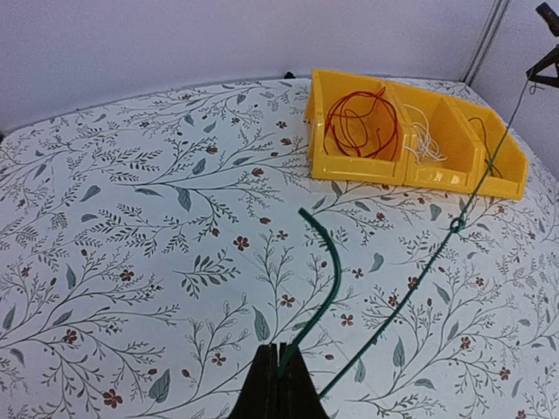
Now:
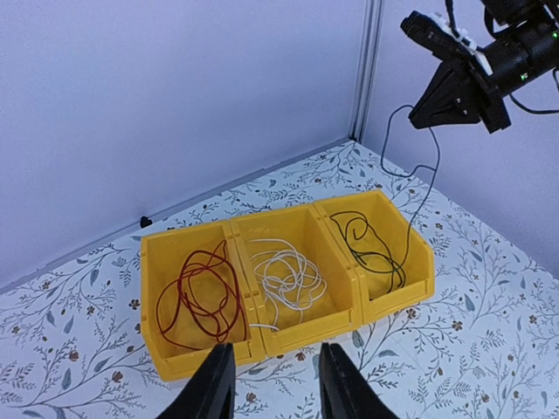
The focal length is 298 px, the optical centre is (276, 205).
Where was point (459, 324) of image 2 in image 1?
[533, 235]
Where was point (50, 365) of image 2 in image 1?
[182, 153]
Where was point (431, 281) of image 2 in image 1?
[522, 186]
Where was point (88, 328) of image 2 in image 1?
[232, 132]
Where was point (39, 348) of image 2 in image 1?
[172, 140]
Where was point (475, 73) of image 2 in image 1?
out of view
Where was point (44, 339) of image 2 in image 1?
[179, 133]
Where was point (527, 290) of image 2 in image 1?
out of view
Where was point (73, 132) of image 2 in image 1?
out of view
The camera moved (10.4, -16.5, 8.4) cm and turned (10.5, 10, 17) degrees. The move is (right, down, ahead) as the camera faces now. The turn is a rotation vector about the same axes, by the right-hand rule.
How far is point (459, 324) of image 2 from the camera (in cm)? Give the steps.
Match in image 1: (533, 235)
Lens distortion: too large to triangulate
Estimated depth ~ 35.0 cm
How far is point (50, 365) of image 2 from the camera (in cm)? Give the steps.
Match in image 1: (182, 153)
Lens distortion: too large to triangulate
Estimated depth ~ 27.8 cm
